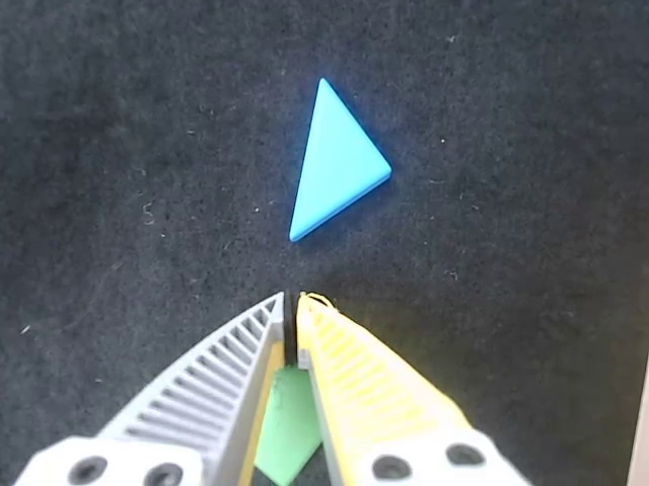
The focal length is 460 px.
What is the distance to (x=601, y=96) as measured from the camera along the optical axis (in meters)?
0.130

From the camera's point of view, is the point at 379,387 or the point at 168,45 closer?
the point at 379,387

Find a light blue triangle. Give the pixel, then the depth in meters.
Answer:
(335, 161), 0.126 meters

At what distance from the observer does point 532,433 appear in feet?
0.411

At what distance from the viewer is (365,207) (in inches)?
5.24

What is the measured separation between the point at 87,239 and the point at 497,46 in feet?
0.437

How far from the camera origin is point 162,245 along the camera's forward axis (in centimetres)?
13.7

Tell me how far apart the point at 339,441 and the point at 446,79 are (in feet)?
0.337

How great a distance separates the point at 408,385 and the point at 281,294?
0.049 metres

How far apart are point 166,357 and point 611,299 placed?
126mm

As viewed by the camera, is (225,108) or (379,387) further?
(225,108)

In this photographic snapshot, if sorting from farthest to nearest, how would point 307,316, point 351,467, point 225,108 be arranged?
point 225,108
point 307,316
point 351,467

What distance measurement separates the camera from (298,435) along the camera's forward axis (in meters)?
0.127

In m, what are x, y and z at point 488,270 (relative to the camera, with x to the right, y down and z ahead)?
(0.049, 0.009, 0.129)

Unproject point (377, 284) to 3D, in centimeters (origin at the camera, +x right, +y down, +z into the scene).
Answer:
(1.8, 1.3, 13.1)

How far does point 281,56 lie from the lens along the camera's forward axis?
13.9cm

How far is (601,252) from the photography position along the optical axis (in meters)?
0.127

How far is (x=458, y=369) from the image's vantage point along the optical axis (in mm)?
128
